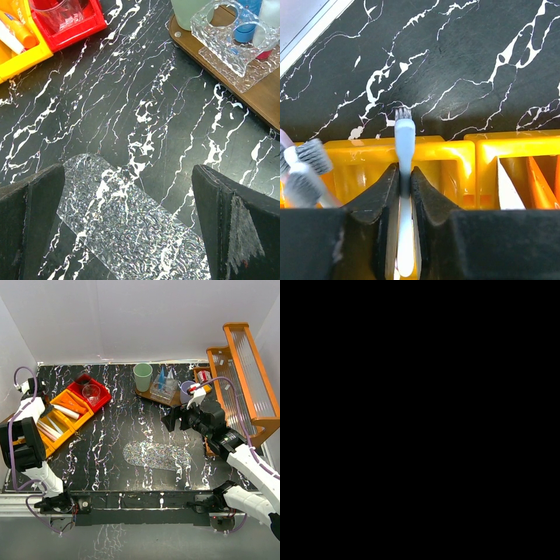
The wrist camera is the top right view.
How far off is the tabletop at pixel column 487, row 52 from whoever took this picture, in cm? The camera is 19.3 cm from the tabletop at pixel column 487, row 52.
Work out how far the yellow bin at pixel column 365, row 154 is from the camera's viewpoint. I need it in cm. It's 12.5 cm away.
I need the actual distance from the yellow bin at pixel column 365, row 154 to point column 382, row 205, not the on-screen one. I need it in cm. 4.9 cm
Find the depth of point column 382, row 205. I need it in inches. The depth is 3.2 in.
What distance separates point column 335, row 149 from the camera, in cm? Maybe 12.5 cm.
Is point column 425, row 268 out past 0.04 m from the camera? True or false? true
